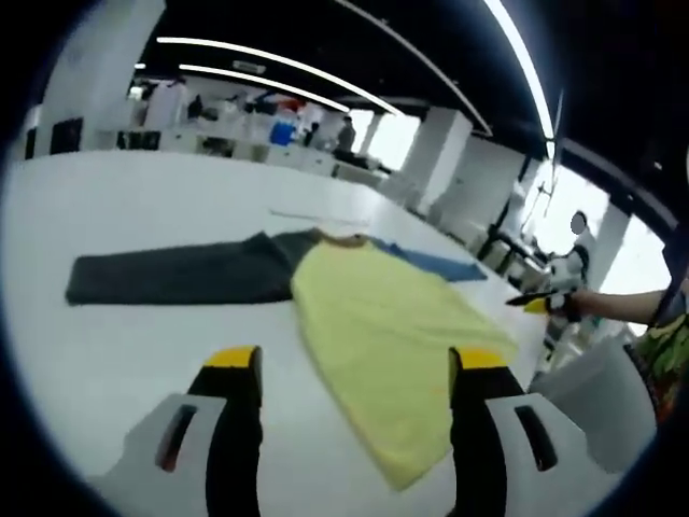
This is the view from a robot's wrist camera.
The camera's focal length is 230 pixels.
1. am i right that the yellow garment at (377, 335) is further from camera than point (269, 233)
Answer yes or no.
No
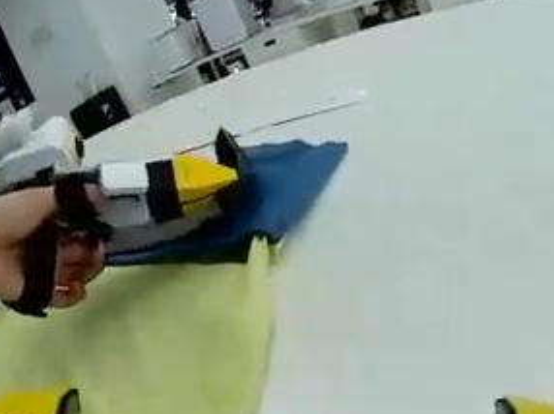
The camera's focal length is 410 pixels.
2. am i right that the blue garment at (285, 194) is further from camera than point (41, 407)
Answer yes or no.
Yes
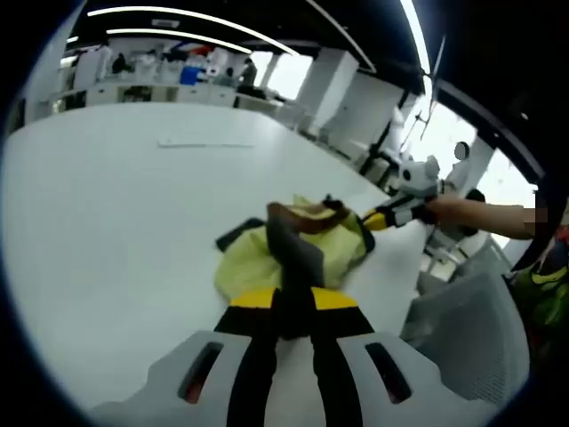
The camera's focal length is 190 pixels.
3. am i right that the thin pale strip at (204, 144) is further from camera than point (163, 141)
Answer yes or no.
Yes
